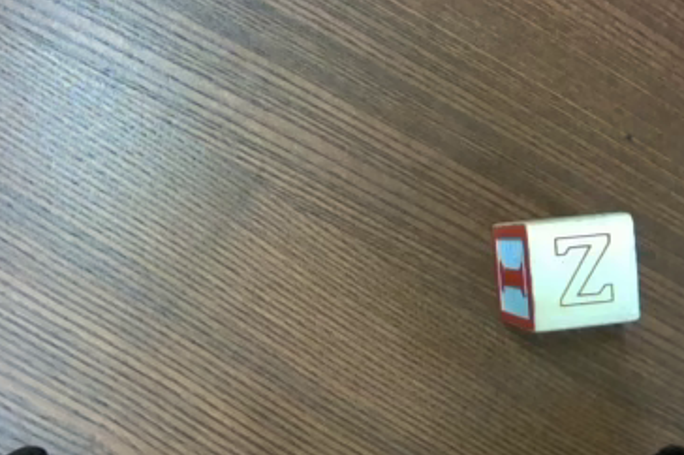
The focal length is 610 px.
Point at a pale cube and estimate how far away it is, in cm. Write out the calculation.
Position in the image: (566, 256)
Edge pixels: (499, 279), (635, 267)
Size in pixels = sqrt((635 - 499)^2 + (279 - 267)^2) = 137 px
True size: about 3.7 cm
Distance from the camera = focal length * true size / size in pixels = 610 * 3.7 / 137 = 16.5 cm
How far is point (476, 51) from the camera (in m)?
0.190
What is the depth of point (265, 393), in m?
0.188
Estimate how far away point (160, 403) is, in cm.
18.5
